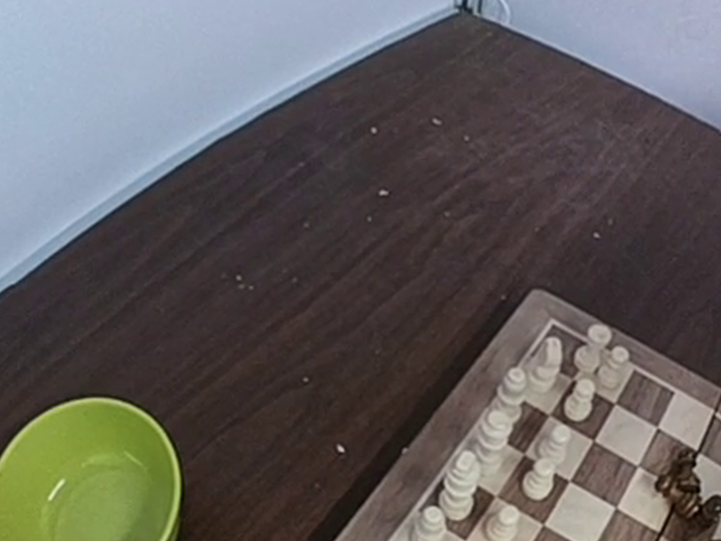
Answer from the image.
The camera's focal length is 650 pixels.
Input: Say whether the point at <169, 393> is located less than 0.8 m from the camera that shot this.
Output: Yes
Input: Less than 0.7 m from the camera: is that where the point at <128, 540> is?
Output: Yes
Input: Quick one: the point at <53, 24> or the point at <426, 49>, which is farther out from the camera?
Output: The point at <426, 49>
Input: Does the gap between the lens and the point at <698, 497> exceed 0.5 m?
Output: No
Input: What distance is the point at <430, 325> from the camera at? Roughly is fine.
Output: About 0.43 m
